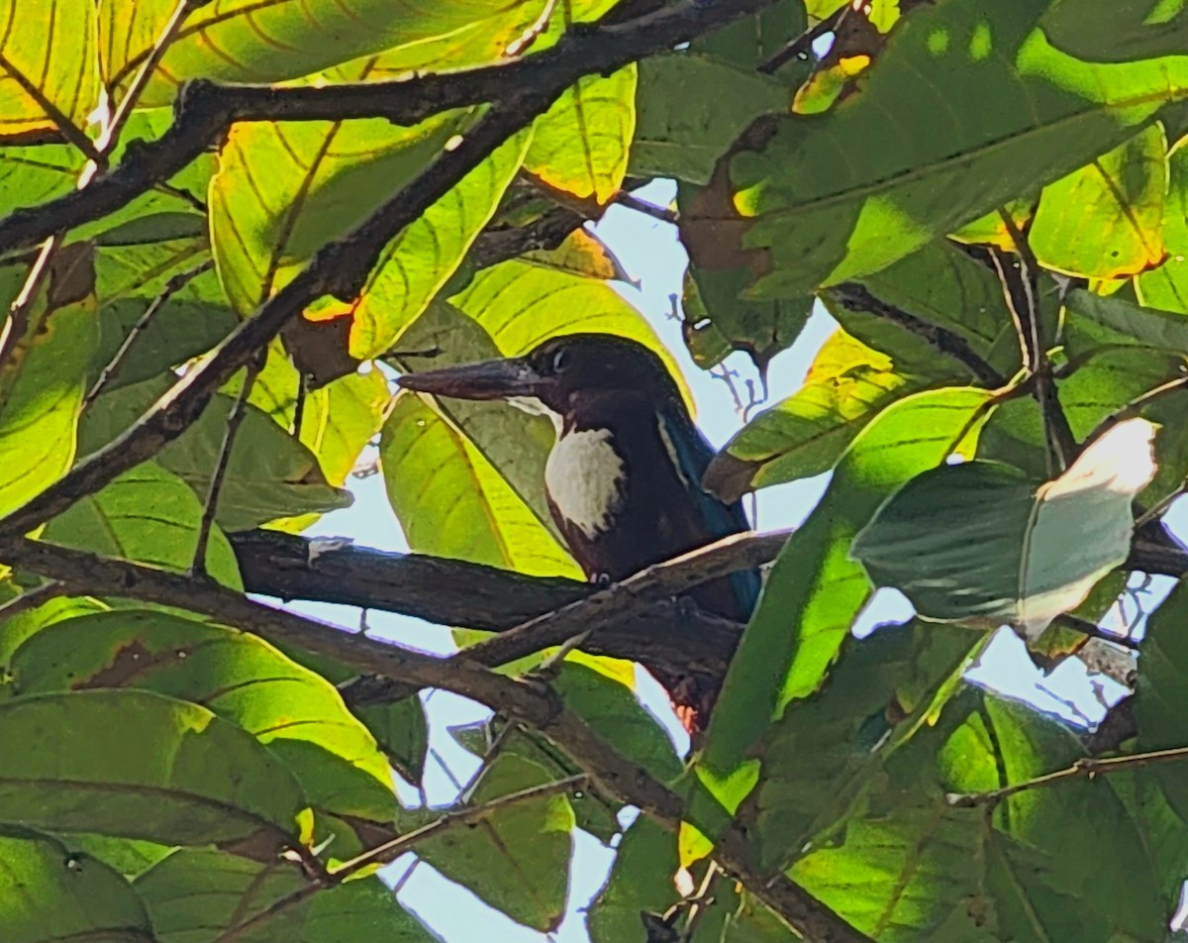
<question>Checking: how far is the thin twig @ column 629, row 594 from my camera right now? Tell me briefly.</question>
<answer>In camera coordinates, the thin twig @ column 629, row 594 has a depth of 96.7cm.</answer>
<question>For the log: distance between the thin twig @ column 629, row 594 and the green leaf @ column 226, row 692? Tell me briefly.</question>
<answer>The thin twig @ column 629, row 594 and the green leaf @ column 226, row 692 are 15.6cm apart.</answer>
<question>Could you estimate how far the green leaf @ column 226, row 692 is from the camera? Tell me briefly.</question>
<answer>In camera coordinates, the green leaf @ column 226, row 692 has a depth of 91.1cm.</answer>
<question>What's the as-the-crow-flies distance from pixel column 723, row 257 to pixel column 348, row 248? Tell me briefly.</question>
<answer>The actual distance between pixel column 723, row 257 and pixel column 348, row 248 is close to 12.1cm.</answer>
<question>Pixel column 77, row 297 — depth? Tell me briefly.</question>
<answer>Seen from the camera, pixel column 77, row 297 lies at a depth of 84.6cm.</answer>
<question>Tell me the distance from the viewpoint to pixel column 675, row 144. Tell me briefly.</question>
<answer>The depth of pixel column 675, row 144 is 95.3cm.</answer>
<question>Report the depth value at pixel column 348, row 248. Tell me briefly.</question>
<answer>Along the camera's viewing axis, pixel column 348, row 248 is 84.4cm out.</answer>
